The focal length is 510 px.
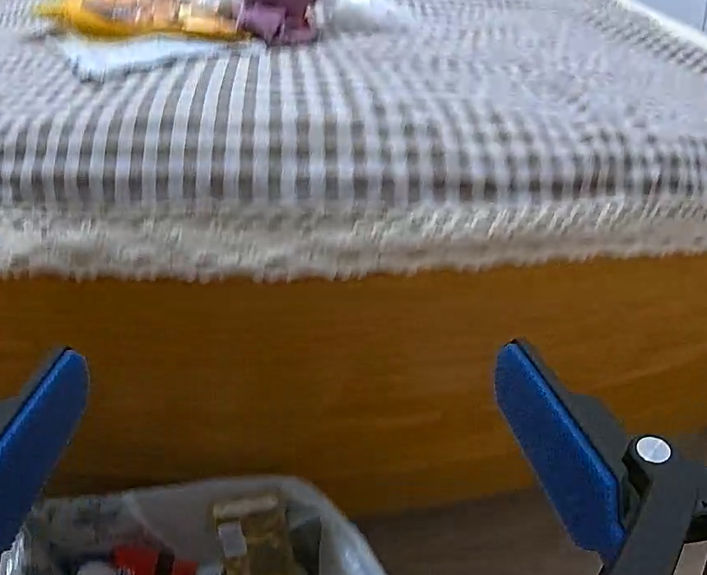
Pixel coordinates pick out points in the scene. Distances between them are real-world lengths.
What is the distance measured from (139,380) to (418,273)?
17.3 centimetres

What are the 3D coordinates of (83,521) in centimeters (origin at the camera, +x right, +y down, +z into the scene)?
(-20.0, 19.2, 32.7)

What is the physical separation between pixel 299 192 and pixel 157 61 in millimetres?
137

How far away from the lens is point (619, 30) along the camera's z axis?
1.513 feet

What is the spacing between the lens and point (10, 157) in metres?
0.20

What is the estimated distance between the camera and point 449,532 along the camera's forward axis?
50.0 centimetres

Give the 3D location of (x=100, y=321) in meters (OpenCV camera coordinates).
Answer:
(-0.131, 0.022, 0.244)

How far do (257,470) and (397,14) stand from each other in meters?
0.40

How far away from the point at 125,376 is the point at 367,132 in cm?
19.5

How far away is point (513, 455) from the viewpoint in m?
0.42

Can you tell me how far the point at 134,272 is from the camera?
220 millimetres

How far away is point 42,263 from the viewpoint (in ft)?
0.69

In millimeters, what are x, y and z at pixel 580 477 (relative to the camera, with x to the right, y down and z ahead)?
(40, 34, 78)

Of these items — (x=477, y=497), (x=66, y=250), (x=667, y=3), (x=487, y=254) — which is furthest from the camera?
(x=667, y=3)

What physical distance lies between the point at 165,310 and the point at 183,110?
100 mm

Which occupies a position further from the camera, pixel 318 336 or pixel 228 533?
pixel 228 533

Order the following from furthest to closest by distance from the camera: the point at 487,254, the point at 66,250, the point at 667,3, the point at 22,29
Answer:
the point at 667,3 → the point at 22,29 → the point at 487,254 → the point at 66,250

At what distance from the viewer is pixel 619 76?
33.4 cm

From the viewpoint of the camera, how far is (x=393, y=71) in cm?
29.0

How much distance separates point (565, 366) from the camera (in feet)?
1.08

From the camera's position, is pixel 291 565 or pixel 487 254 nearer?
pixel 487 254

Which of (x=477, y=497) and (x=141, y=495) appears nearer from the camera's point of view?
(x=141, y=495)

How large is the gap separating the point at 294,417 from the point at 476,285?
14.5 centimetres
